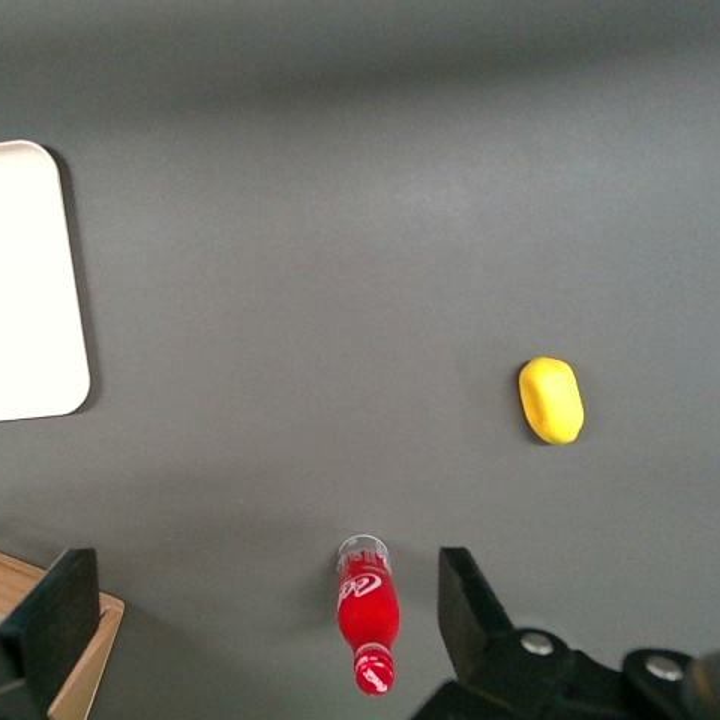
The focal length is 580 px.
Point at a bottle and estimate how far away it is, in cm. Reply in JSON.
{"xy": [369, 614], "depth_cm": 45.5}
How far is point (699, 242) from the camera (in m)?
0.541
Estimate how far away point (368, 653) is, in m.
0.413
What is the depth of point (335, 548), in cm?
59.1
